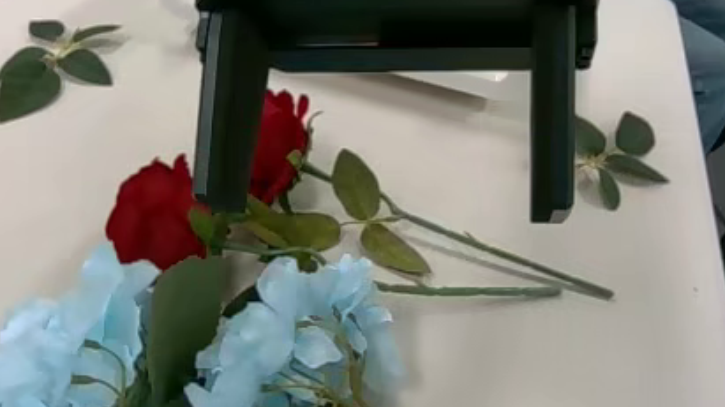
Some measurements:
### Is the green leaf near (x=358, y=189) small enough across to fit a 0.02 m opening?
no

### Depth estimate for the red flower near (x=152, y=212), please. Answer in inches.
16.6 in

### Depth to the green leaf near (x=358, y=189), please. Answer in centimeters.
54.8 cm

